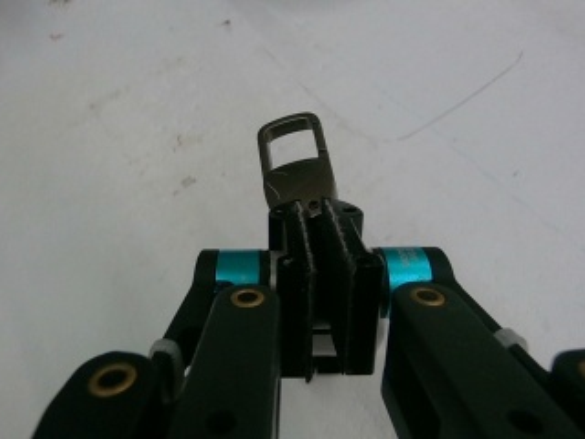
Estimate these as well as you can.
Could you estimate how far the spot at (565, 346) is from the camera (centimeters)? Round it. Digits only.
18
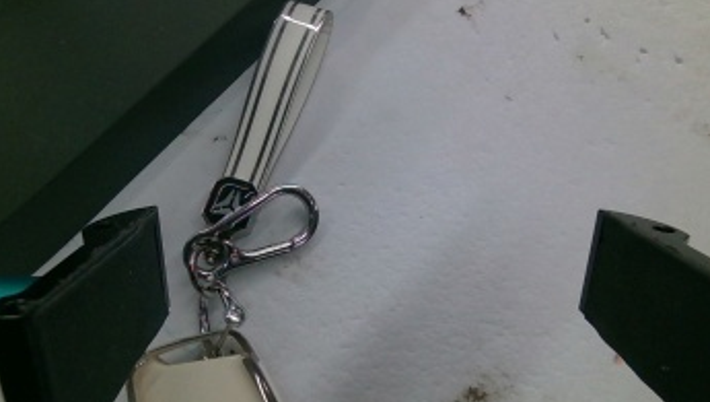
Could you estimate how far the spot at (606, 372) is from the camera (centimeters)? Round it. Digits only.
15
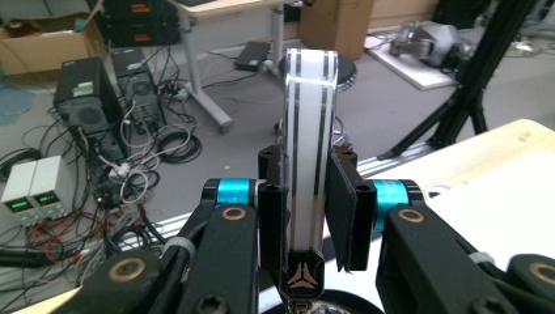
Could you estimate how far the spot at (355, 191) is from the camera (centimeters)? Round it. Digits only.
8
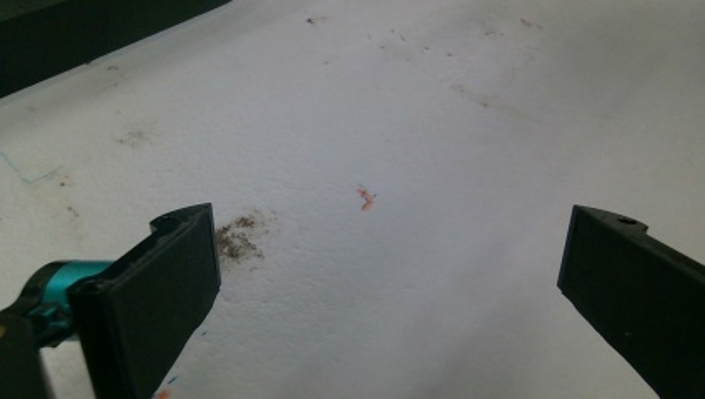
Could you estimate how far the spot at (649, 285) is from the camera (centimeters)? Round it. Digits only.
7
